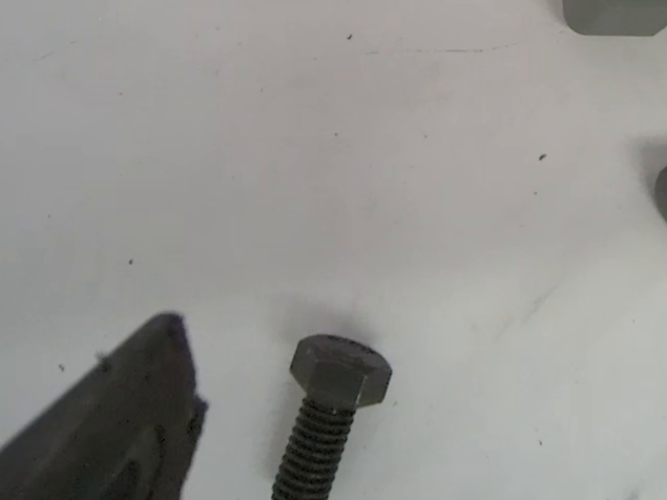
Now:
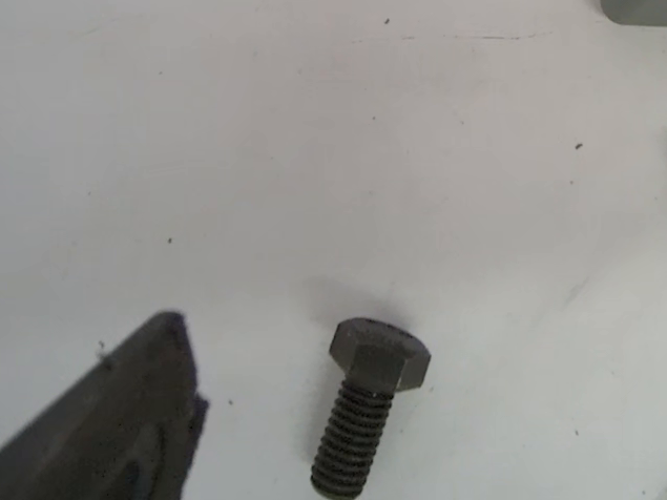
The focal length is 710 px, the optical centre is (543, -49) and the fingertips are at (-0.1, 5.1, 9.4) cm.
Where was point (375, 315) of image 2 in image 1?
[336, 331]
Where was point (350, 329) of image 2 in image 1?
[310, 346]
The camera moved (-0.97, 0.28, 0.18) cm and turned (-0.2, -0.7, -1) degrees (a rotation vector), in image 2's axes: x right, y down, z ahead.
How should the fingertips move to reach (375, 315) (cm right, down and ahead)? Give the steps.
Same point in image 1: (336, 331)
Lens distortion: small
Corrected for the turn = (336, 331) rotated by (0.2, 0.7, 1) degrees = (339, 323)
Disparity in x = 339 - 375 = -36 px
Pixels from centre = 339 - 543 = -204 px
Depth = (focal length × move right - pixels from centre × move ahead) / disparity = (710 × (-0.97) - (-204) × 0.18) / (-36) = (-688.7 - (-36.72)) / (-36) = -651.98 / (-36) = 18.1 cm
Right of the camera ≈ -4.3 cm
Down from the camera ≈ 8.7 cm
From the fingertips = (right, down, depth) - fingertips = (-4.3, 8.7, 18.1) - (-0.1, 5.1, 9.4) = (-4.2, 3.6, 8.7) cm
Between the fingers? no
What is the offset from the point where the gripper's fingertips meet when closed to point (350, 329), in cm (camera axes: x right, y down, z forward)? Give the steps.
Same point in image 1: (310, 346)
Lens distortion: small
Corrected for the turn = (310, 346) rotated by (0.2, 0.7, 1) degrees = (313, 337)
Disparity in x = 313 - 350 = -37 px
Pixels from centre = 313 - 543 = -230 px
Depth = (focal length × move right - pixels from centre × move ahead) / disparity = (710 × (-0.97) - (-230) × 0.18) / (-37) = (-688.7 - (-41.4)) / (-37) = -647.3 / (-37) = 17.5 cm
Right of the camera ≈ -4.8 cm
Down from the camera ≈ 8.7 cm
From the fingertips = (right, down, depth) - fingertips = (-4.8, 8.7, 17.5) - (-0.1, 5.1, 9.4) = (-4.7, 3.6, 8.1) cm
Between the fingers? no
